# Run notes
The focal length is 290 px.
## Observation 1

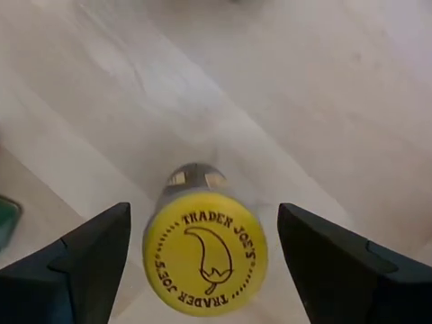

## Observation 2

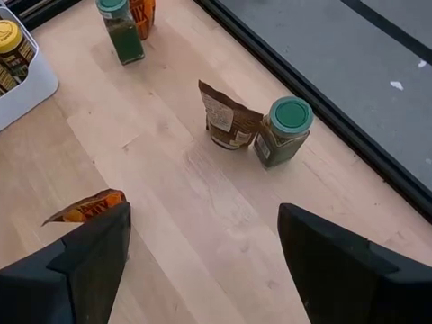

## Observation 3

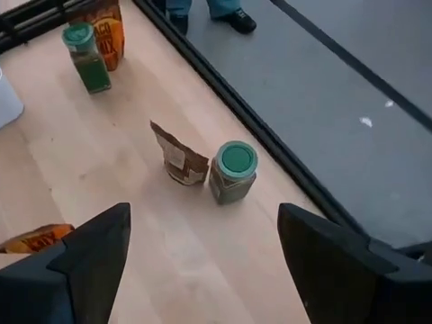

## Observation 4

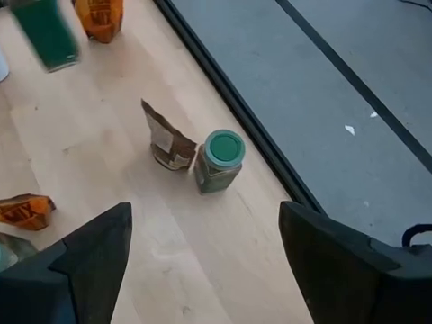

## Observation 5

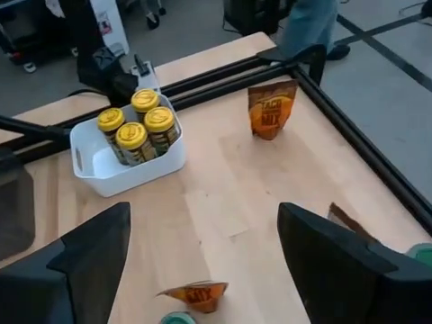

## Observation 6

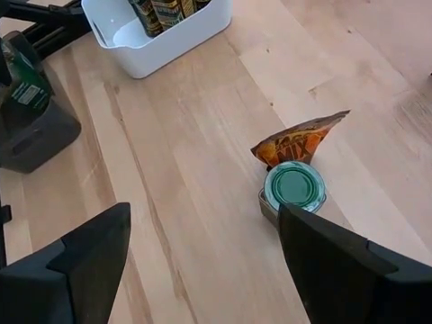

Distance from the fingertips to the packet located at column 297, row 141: 20.4 cm.
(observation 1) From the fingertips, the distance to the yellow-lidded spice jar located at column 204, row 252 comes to 1.5 cm.
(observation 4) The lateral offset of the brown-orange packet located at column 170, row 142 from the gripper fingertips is 1.8 cm to the left.
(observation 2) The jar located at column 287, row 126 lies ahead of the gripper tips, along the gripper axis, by 20.3 cm.
